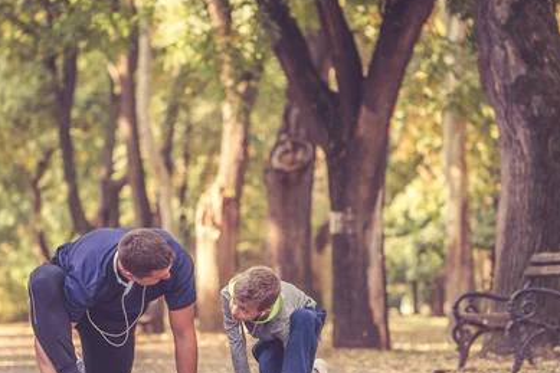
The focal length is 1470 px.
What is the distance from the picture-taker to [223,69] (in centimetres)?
2500

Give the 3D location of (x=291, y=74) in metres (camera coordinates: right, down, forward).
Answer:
(0.17, -1.63, 21.30)

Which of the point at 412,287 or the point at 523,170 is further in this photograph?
the point at 412,287

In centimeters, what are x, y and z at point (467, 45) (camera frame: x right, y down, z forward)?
(291, -220, 2302)

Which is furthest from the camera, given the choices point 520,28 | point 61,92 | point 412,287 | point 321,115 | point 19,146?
point 412,287

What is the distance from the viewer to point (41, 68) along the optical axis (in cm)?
3462

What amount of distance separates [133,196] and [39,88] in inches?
276

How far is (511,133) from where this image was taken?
16.7 metres

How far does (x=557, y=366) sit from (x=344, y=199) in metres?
6.94

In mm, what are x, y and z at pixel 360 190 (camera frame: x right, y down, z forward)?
(1179, 64, 21523)

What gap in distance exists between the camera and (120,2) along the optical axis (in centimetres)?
2485

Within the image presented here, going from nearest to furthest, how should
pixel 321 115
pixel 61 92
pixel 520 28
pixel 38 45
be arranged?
pixel 520 28
pixel 321 115
pixel 38 45
pixel 61 92

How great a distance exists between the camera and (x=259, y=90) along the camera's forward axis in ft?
102

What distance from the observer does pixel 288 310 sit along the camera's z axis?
955 cm

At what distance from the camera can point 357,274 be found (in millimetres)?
21596

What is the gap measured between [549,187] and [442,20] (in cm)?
1468

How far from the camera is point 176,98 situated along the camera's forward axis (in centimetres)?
3293

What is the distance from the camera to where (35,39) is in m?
26.2

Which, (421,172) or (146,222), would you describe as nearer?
(146,222)

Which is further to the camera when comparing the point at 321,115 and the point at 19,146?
the point at 19,146

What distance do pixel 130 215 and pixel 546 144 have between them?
33672mm

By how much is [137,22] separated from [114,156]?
18473 millimetres

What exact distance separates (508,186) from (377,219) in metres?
5.11
